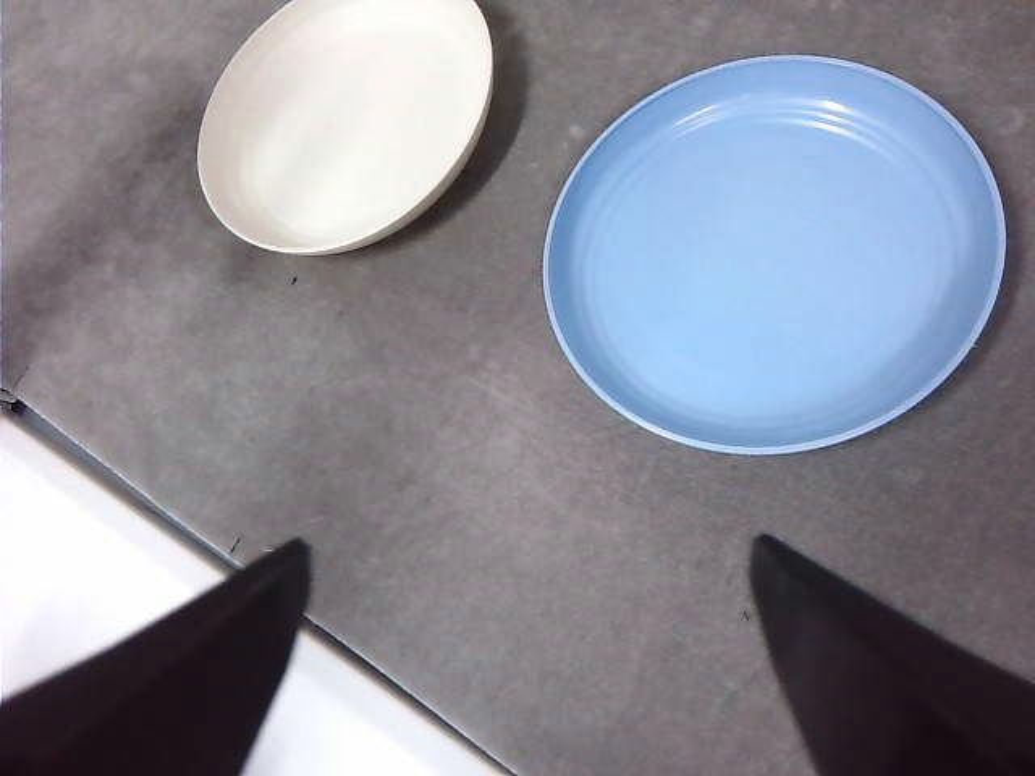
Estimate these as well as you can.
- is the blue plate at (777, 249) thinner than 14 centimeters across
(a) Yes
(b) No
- (b)
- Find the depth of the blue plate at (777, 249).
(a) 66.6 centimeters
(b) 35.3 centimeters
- (b)
